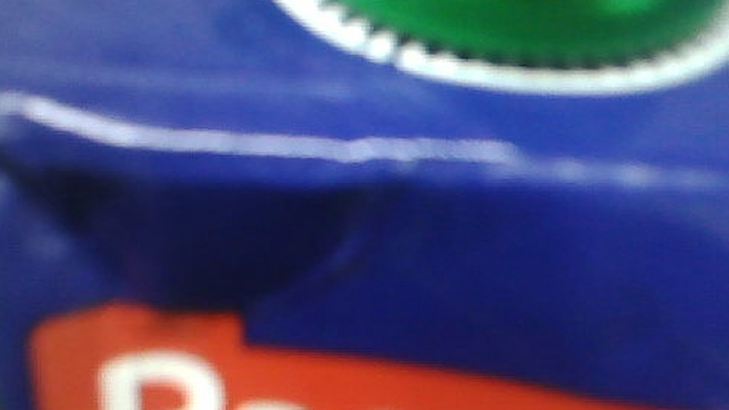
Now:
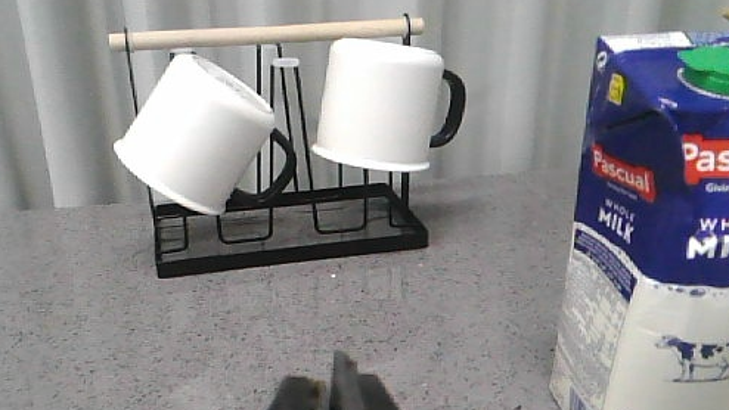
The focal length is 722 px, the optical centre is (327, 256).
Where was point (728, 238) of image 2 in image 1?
out of view
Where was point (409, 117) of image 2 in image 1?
out of view
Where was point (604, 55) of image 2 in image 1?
out of view
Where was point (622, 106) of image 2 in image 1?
out of view
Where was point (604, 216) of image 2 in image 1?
out of view
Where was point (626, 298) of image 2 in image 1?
out of view
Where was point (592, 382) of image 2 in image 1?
out of view
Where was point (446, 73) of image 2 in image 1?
out of view
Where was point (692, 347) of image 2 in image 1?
out of view
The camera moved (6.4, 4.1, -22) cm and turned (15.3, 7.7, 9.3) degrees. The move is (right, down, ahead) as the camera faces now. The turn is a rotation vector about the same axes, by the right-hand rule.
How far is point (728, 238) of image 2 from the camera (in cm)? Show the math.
Same point in image 1: out of view, so can't triangulate
Estimated depth ≈ 29.8 cm
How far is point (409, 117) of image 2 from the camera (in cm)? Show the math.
Same point in image 1: out of view, so can't triangulate
Estimated depth ≈ 53.3 cm
